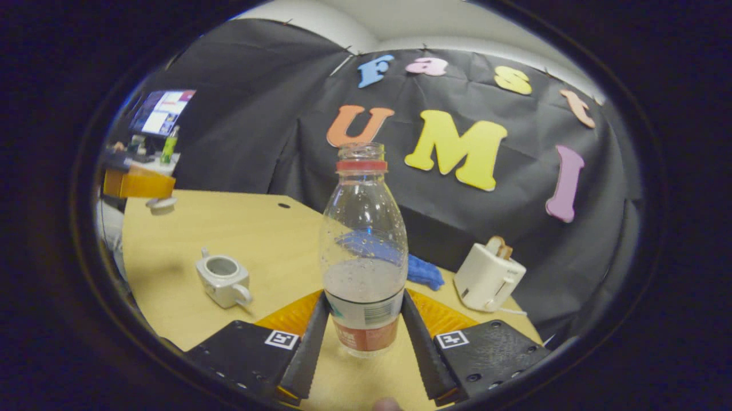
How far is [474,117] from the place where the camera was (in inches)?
23.02

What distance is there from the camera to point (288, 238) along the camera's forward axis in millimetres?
491

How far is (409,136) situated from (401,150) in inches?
3.40

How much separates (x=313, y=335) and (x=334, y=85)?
1492mm

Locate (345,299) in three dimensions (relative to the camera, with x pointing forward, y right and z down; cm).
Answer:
(10.3, -1.4, 6.5)

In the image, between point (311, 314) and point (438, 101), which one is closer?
point (311, 314)

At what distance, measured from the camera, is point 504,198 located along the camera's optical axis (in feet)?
1.66

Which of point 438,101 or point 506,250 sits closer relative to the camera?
point 506,250

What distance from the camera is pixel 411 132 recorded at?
71.7 centimetres

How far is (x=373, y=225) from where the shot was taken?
10.1 cm

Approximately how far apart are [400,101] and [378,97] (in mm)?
155

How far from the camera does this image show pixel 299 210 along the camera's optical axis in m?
0.84

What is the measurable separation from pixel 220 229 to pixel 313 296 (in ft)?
1.47

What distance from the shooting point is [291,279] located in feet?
1.00

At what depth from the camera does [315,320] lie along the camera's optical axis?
0.09 metres

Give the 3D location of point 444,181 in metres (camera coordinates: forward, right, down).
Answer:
(0.626, 0.282, -0.120)

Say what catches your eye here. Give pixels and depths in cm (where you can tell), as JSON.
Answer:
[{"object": "lid", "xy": [160, 204]}, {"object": "wooden table", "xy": [258, 228], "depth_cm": 47.9}, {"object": "water bottle", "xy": [364, 268]}]

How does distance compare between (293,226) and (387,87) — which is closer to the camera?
(293,226)
